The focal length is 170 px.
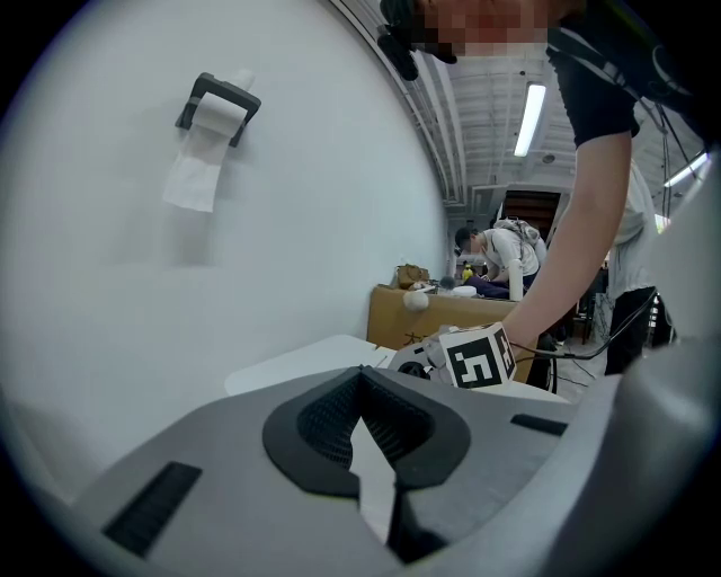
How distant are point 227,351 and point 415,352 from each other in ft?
1.50

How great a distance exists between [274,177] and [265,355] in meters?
0.55

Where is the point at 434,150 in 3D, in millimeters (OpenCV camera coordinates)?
(1177, -2192, 2203)

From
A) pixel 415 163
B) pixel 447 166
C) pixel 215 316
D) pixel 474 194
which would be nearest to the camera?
pixel 215 316

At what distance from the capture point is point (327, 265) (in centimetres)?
65.4

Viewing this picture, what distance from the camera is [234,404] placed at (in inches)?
2.20

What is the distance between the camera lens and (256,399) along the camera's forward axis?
6.2 centimetres

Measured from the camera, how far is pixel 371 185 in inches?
34.39

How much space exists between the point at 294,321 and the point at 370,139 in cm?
107.8

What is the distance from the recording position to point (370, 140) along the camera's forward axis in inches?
32.83

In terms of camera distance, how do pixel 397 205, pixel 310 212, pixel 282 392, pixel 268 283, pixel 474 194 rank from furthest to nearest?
pixel 474 194 → pixel 397 205 → pixel 310 212 → pixel 268 283 → pixel 282 392

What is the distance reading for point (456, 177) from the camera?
9.858 feet

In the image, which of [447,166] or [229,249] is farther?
[447,166]

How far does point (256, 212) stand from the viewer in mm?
405

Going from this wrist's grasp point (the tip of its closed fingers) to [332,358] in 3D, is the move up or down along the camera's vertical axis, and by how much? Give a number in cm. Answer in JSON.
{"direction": "down", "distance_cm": 12.9}

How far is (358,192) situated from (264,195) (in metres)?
0.50

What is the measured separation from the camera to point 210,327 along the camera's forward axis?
1.075 ft

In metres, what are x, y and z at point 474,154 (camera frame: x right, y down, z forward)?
(2.208, -2.551, 2.460)

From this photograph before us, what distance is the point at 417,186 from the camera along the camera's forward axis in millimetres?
1562

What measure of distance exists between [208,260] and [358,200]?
68.9cm

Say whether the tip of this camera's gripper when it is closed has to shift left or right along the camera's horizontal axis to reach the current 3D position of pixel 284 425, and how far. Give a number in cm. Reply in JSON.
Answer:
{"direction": "left", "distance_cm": 3.6}

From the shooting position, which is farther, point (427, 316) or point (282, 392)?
point (427, 316)

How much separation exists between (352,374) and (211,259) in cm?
43.2

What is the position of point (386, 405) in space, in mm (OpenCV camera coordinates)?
(13, 62, 76)

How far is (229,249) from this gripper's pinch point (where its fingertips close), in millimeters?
442

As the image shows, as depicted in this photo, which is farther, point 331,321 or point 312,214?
point 331,321

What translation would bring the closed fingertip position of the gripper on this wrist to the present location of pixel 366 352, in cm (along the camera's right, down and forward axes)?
(0.7, 13.8, 35.8)
